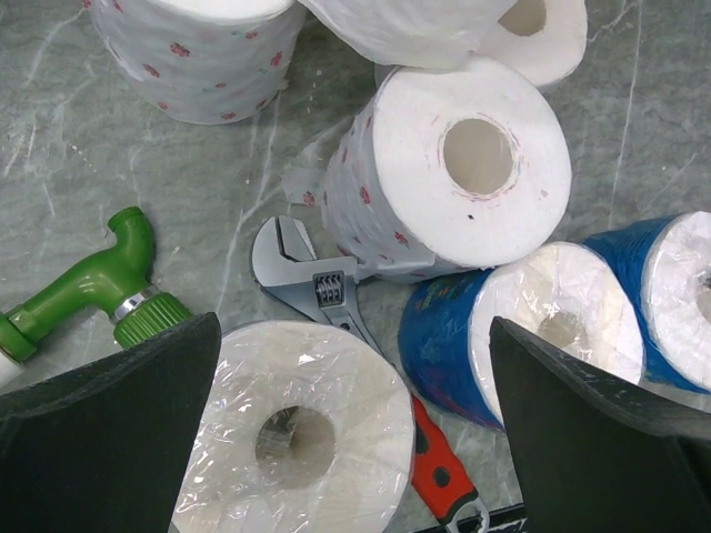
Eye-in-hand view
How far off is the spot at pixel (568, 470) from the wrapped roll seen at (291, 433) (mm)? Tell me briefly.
Best guess: 138 mm.
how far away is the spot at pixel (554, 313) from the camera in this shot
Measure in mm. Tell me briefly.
Its depth is about 249 mm.
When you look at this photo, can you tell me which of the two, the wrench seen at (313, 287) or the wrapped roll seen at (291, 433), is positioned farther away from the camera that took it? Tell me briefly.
The wrench, by depth.
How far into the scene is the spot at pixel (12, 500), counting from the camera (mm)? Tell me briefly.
That's 65 mm.
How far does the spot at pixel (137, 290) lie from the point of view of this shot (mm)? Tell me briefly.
About 266 mm.
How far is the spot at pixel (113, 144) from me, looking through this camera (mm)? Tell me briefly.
I'd say 297 mm.
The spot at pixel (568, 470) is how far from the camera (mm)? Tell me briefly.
Looks like 90 mm.
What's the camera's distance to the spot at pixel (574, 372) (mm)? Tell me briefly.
97 mm or so.
